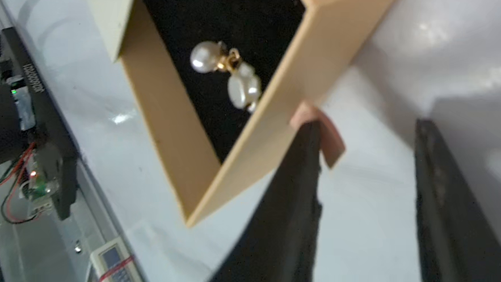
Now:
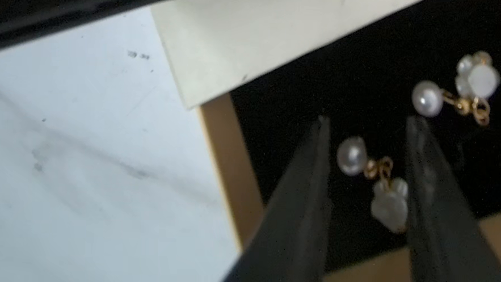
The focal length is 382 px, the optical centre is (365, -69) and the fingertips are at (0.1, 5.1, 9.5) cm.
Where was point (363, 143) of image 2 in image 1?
[215, 45]
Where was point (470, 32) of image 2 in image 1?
out of view
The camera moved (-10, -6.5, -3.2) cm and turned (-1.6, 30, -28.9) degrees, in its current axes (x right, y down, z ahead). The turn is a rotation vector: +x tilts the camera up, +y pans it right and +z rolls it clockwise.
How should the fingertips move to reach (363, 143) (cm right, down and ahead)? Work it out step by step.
Match in image 1: (215, 45)
Lens distortion: small
With the camera's turn undone = (215, 45) rotated by (1.6, -30, 28.9) degrees = (-169, -109)
Disparity in x = -169 - 363 = -532 px
Pixels from centre = -169 - 365 = -534 px
Depth = (focal length × move right - pixels from centre × move ahead) / disparity = (382 × (-10) - (-534) × (-3.2)) / (-532) = (-3820 - 1708.8) / (-532) = -5528.8 / (-532) = 10.4 cm
Right of the camera ≈ -0.1 cm
Down from the camera ≈ 5.4 cm
Offset = (right, down, depth) - fingertips = (-0.1, 5.4, 10.4) - (0.1, 5.1, 9.5) = (-0.2, 0.3, 0.9) cm
Would the fingertips close on that exact spot? maybe
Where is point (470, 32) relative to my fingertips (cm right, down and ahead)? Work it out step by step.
Match in image 1: out of view, so can't triangulate
Depth by eye ≈ 10.3 cm
Right of the camera ≈ 2.8 cm
Down from the camera ≈ 2.5 cm
Offset = (right, down, depth) - fingertips = (2.8, 2.5, 10.3) - (0.1, 5.1, 9.5) = (2.7, -2.6, 0.8) cm
Would the fingertips close on that exact spot? no
